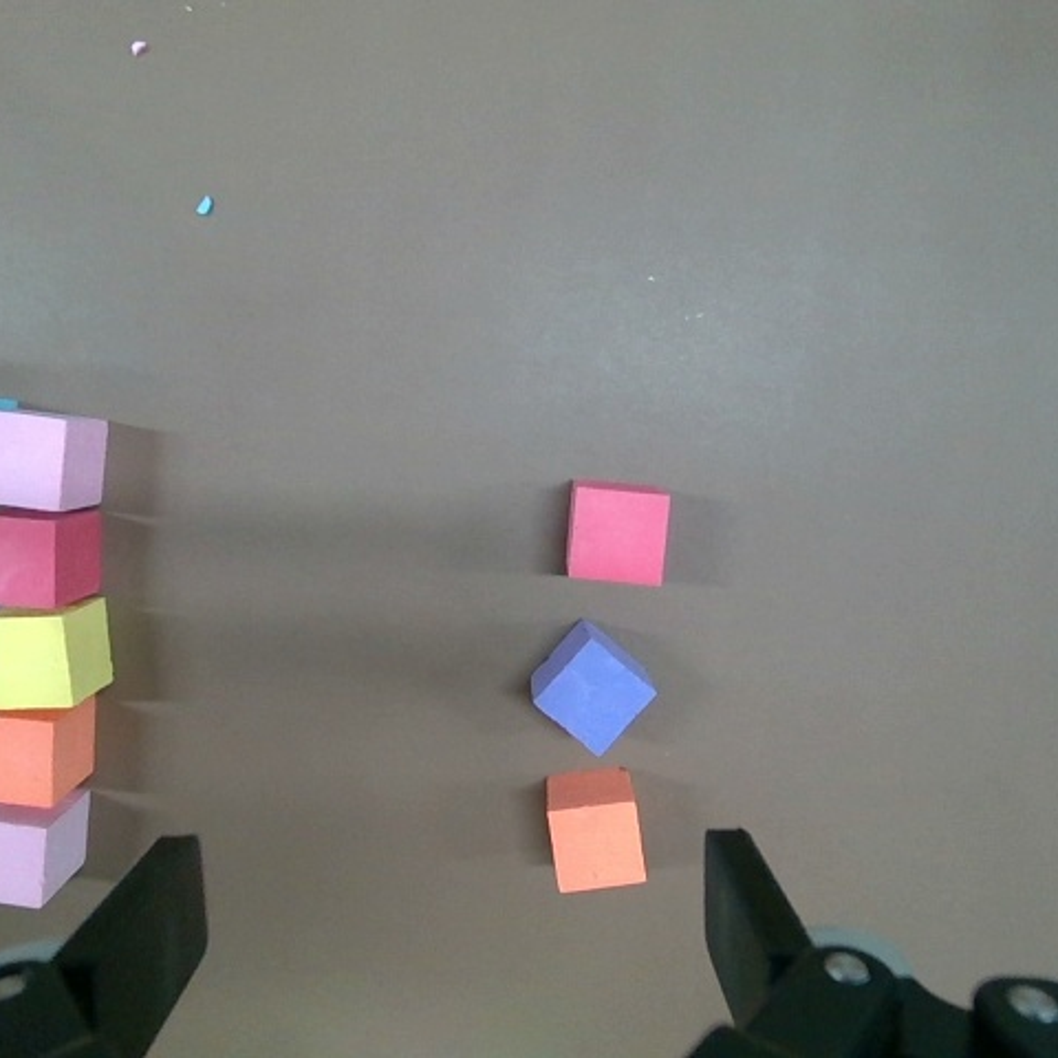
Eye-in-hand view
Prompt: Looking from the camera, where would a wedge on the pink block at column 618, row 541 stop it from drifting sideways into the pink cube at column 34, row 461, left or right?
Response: left

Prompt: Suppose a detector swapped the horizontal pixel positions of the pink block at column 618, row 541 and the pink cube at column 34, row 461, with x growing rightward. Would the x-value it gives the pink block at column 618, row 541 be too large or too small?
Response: too small

